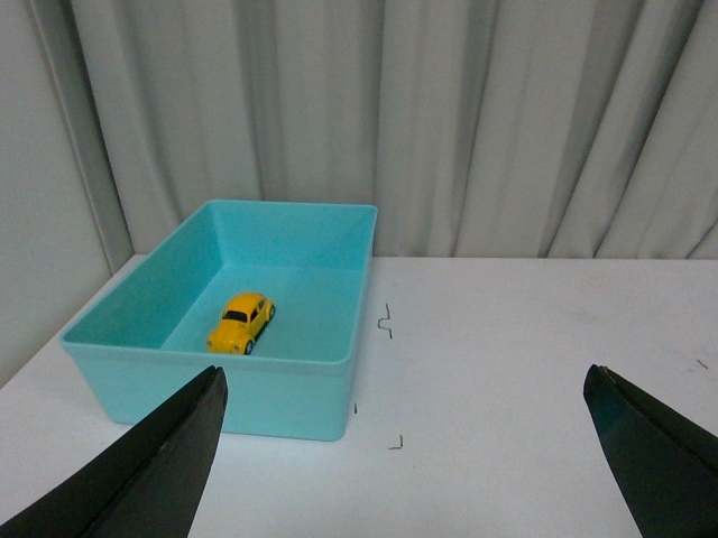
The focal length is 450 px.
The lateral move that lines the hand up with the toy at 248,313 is twelve centimetres left.
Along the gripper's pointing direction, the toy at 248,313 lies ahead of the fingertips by thirty-one centimetres.
